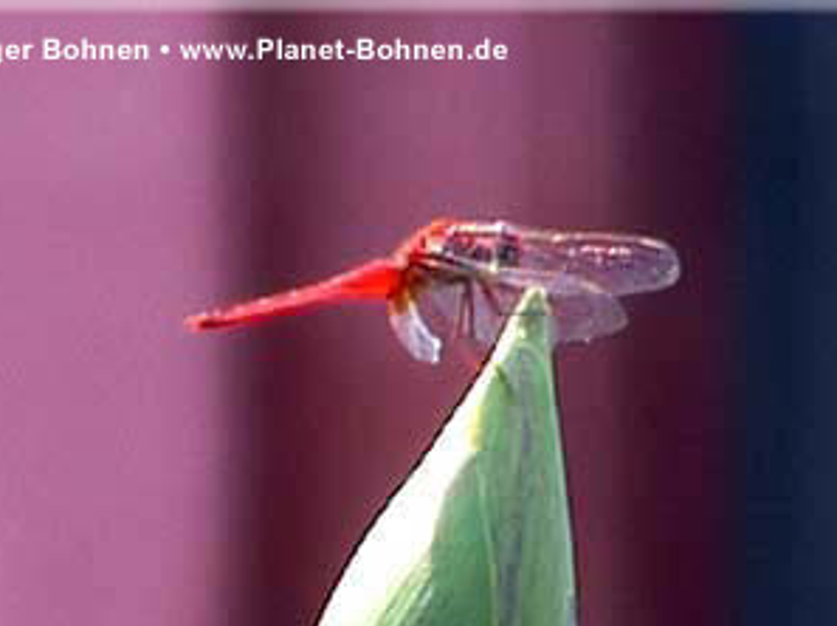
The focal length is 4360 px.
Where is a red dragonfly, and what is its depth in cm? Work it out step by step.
Location: (480, 283)
Edge pixels: (187, 322), (677, 266)
Apparent size = √((677 − 187)² + (322 − 266)²) = 493 px
Physical size ≈ 6.1 cm
Distance = focal length × physical size / apparent size = 4360 × 6.1 / 493 = 53.9 cm
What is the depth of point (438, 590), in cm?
52.5
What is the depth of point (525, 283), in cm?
53.4
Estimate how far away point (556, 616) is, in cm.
52.9
